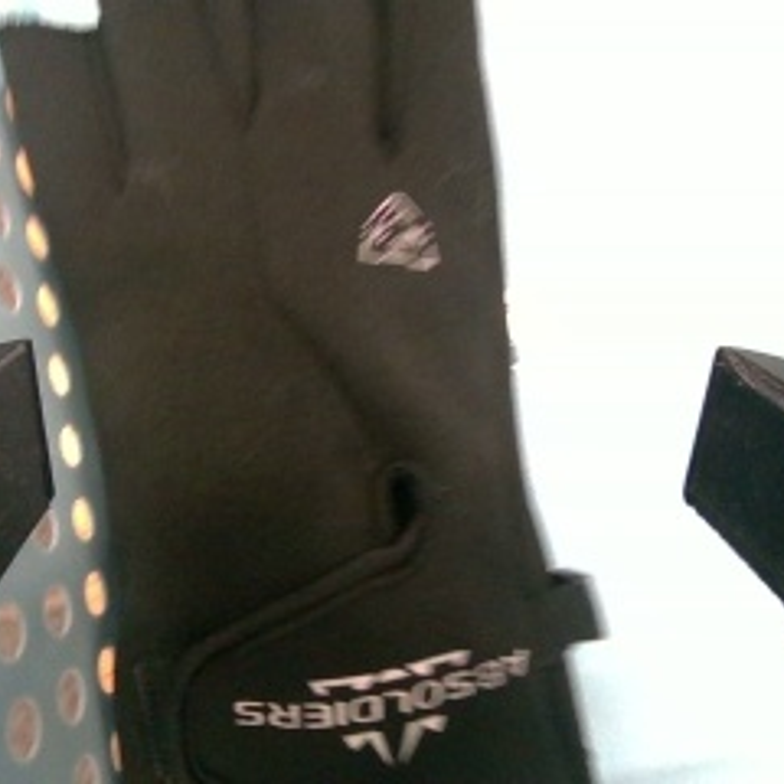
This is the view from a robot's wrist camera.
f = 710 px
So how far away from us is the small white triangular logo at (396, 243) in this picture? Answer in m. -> 0.127 m
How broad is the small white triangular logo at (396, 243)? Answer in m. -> 0.013 m
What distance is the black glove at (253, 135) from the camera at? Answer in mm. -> 127 mm
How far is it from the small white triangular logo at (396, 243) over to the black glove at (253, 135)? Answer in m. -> 0.032 m
